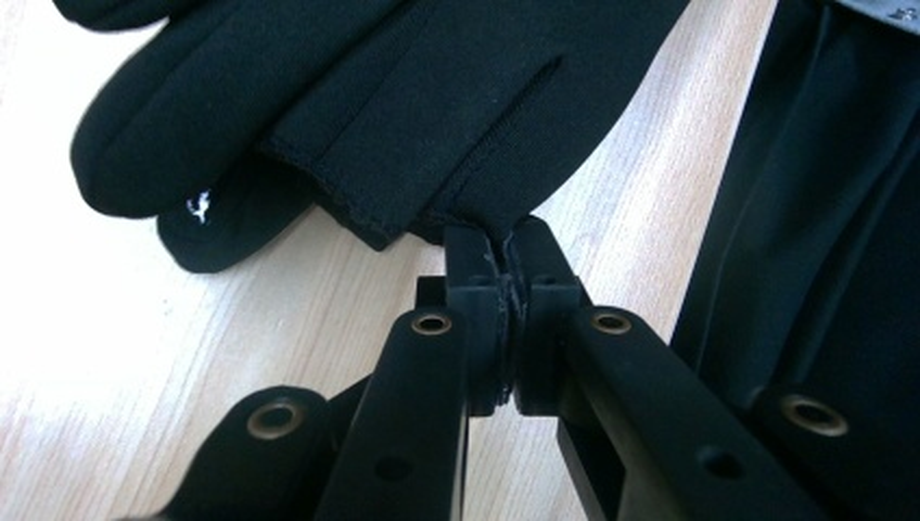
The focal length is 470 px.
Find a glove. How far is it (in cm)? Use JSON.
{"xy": [413, 113], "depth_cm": 11.3}
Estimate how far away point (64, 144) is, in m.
0.132
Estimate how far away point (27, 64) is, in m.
0.131
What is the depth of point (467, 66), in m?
0.113
